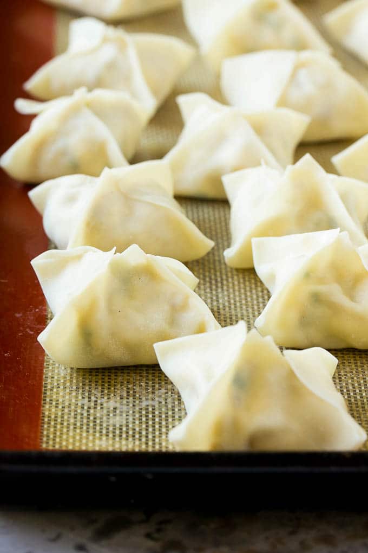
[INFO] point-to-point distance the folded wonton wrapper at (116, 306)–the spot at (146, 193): 6.4 cm
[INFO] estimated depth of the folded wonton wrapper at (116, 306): 40.7 cm
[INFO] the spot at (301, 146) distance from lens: 53.0 cm
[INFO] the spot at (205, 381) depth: 38.2 cm
